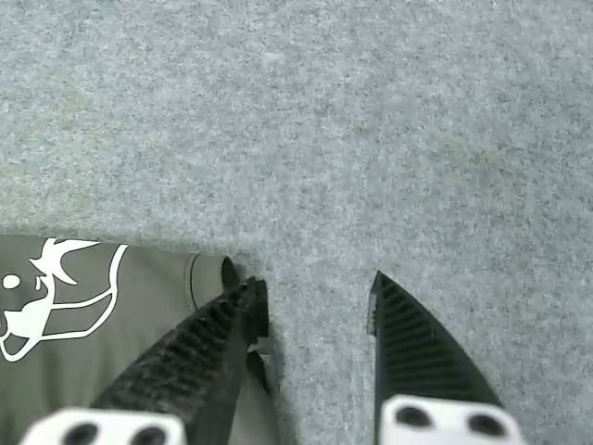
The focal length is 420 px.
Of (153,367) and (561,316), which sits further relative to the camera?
(561,316)

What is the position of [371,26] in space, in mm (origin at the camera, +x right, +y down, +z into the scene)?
(58, -139, 307)

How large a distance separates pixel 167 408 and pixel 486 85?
29.2 centimetres

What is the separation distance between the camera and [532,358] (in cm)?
27.7

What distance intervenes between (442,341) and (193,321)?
0.199 feet

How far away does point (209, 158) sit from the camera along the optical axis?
30.3cm

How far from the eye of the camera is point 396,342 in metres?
0.098

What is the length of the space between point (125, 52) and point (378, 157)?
20.2 cm

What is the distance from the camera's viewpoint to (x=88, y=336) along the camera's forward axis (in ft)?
0.928

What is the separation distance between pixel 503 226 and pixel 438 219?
42mm

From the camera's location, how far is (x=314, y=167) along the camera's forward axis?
0.971ft

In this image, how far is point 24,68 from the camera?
0.319 metres

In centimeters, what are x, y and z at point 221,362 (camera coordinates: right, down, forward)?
(-1.5, 3.2, 9.5)

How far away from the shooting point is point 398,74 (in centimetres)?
29.8

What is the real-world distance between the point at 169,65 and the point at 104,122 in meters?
0.064

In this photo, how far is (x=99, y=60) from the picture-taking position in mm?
314

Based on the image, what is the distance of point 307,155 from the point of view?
0.297 metres

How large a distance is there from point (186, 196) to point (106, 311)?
0.308ft

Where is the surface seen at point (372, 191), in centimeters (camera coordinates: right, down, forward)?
(5.7, -1.8, 29.1)
